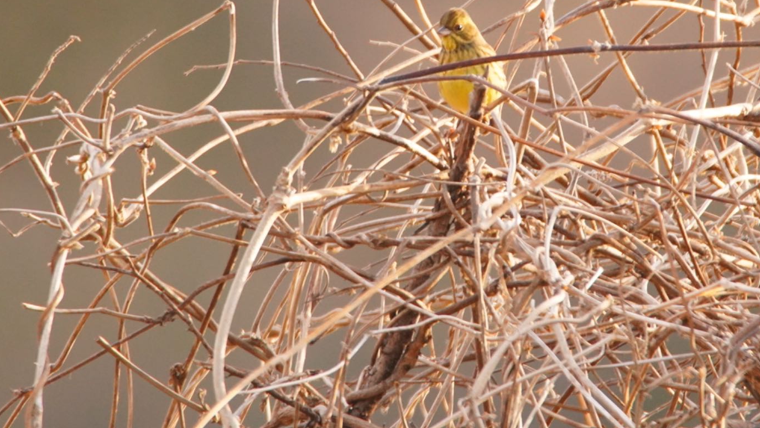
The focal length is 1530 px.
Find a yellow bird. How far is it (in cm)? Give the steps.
Pixel: (461, 50)
Edges: (454, 7), (485, 106)
Size in pixels = sqrt((485 - 454)^2 + (106 - 7)^2) = 104 px
True size: about 8.0 cm
Distance from the camera = focal length * true size / size in pixels = 1530 * 8.0 / 104 = 117.7 cm
